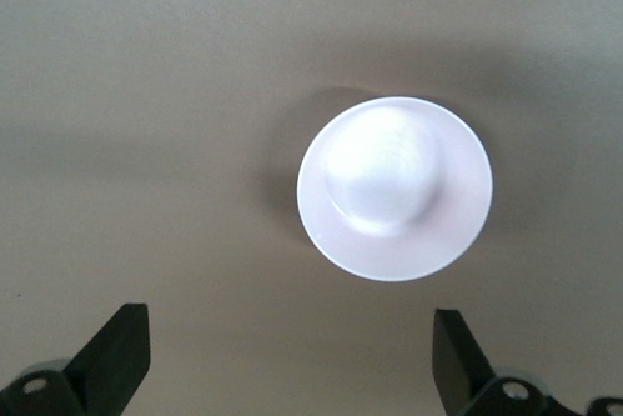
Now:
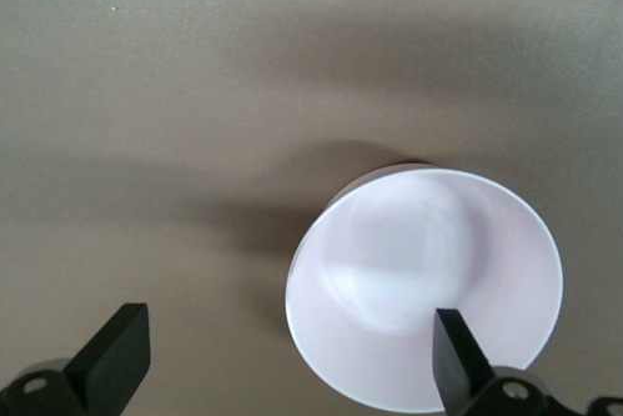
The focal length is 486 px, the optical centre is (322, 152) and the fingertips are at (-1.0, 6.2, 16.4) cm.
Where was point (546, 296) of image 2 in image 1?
[483, 196]
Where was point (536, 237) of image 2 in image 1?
[475, 156]
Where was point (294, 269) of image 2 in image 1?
[300, 183]
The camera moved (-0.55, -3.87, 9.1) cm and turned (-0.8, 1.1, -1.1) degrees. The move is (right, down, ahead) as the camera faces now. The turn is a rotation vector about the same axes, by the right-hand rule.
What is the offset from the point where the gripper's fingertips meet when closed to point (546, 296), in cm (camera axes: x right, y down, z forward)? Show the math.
In image 1: (483, 196)
Lens distortion: small
Corrected for the turn = (483, 196) rotated by (0.8, -1.1, 1.1) degrees = (472, 192)
Disparity in y = 192 - 296 = -104 px
Pixels from centre = 192 - 152 = 40 px
Depth = (focal length * move down - pixels from centre * move ahead) / disparity = (486 * (-3.87) - 40 * 9.1) / (-104) = (-1880.82 - 364) / (-104) = -2244.82 / (-104) = 21.6 cm
Right of the camera = (x - centre x) * depth / focal length = (546 - 322) * 21.6 / 486 = 10.0 cm
Down from the camera = (y - centre y) * depth / focal length = (296 - 152) * 21.6 / 486 = 6.4 cm
Offset = (right, down, depth) - fingertips = (10.0, 6.4, 21.6) - (-1.0, 6.2, 16.4) = (11.0, 0.2, 5.2) cm
Would the fingertips close on that exact spot? no
